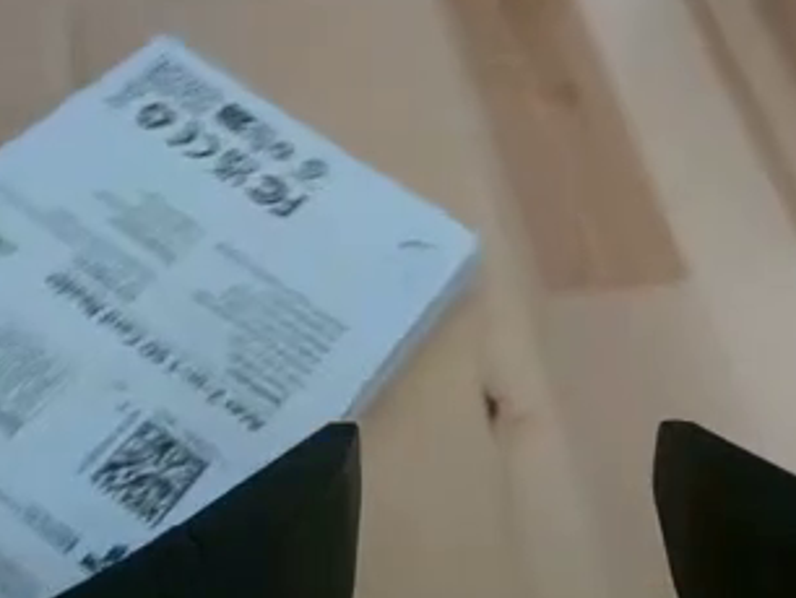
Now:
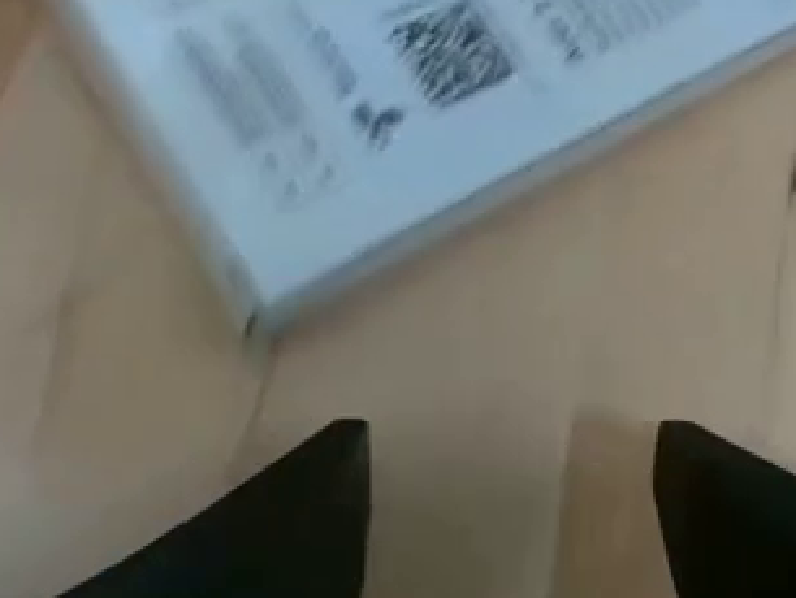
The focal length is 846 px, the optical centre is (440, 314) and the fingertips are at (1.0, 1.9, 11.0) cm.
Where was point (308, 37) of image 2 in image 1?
[21, 518]
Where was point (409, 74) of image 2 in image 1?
[120, 509]
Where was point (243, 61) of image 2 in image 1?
out of view
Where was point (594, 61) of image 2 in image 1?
[273, 421]
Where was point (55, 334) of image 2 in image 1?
out of view
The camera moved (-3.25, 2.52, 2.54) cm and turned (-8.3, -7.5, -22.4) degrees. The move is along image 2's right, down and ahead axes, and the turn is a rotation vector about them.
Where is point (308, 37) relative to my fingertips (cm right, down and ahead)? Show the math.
Same point in image 1: (21, 518)
Lens distortion: small
Without the rotation = (21, 518) rotated by (8.3, 7.5, 22.4) degrees = (133, 245)
Parallax in y = 245 - 37 = 208 px
Pixels from centre = 245 - 314 = -69 px
Depth = (focal length * move down - pixels from centre * move ahead) / parallax = (846 * 2.52 - (-69) * 2.54) / 208 = (2131.92 - (-175.26)) / 208 = 2307.18 / 208 = 11.1 cm
Right of the camera = (x - centre x) * depth / focal length = (308 - 440) * 11.1 / 846 = -1.7 cm
Down from the camera = (y - centre y) * depth / focal length = (37 - 314) * 11.1 / 846 = -3.6 cm
From the fingertips = (right, down, depth) - fingertips = (-1.7, -3.6, 11.1) - (1.0, 1.9, 11.0) = (-2.7, -5.5, 0.1) cm
Between the fingers? no
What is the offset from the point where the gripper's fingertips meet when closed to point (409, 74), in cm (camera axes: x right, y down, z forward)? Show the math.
Same point in image 1: (120, 509)
Lens distortion: small
Without the rotation = (120, 509) rotated by (8.3, 7.5, 22.4) degrees = (218, 273)
Parallax in y = 273 - 74 = 199 px
Pixels from centre = 273 - 314 = -41 px
Depth = (focal length * move down - pixels from centre * move ahead) / parallax = (846 * 2.52 - (-41) * 2.54) / 199 = (2131.92 - (-104.14)) / 199 = 2236.06 / 199 = 11.2 cm
Right of the camera = (x - centre x) * depth / focal length = (409 - 440) * 11.2 / 846 = -0.4 cm
Down from the camera = (y - centre y) * depth / focal length = (74 - 314) * 11.2 / 846 = -3.2 cm
From the fingertips = (right, down, depth) - fingertips = (-0.4, -3.2, 11.2) - (1.0, 1.9, 11.0) = (-1.4, -5.1, 0.2) cm
Between the fingers? no
